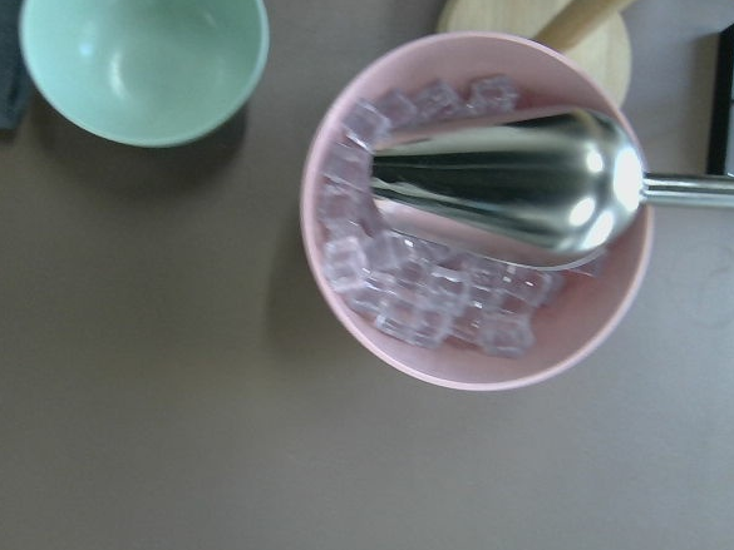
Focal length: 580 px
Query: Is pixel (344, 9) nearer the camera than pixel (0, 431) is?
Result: nope
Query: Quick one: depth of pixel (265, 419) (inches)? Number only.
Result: 15.1
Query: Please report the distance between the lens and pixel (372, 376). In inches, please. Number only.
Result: 15.7
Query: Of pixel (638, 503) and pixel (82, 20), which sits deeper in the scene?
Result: pixel (638, 503)
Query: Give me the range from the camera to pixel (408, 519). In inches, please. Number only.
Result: 15.6
